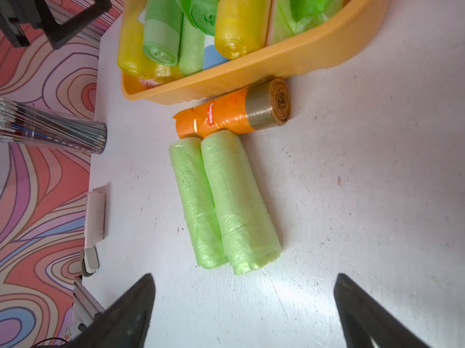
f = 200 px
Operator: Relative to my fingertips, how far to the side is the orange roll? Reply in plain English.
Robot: The lateral move that lines the hand up with the orange roll is 2.2 cm to the left.
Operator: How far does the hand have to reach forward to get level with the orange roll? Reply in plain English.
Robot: To be level with the orange roll, the gripper must still advance 15.7 cm.
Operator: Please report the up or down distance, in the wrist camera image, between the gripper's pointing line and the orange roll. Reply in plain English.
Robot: To bring the jaws onto the orange roll vertically in the wrist view, the gripper should travel 4.5 cm up.
